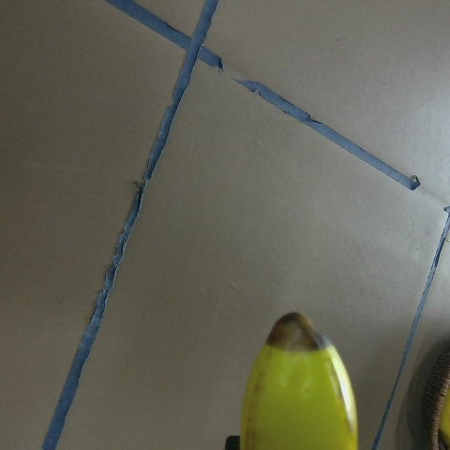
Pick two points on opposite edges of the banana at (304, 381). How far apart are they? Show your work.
Physical size ≈ 3.3 cm
Endpoints: (248, 381), (349, 381)
Size in pixels = 349 - 248 = 101 px
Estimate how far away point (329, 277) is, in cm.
44.7
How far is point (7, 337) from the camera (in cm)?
28.2
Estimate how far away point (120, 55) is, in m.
0.294
